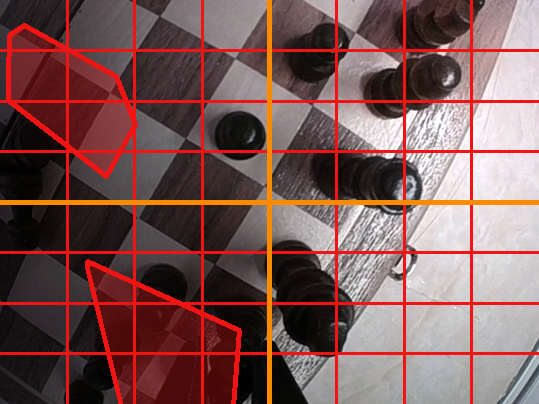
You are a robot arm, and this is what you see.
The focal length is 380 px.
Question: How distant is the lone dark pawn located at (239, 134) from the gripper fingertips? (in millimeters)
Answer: 63 millimeters

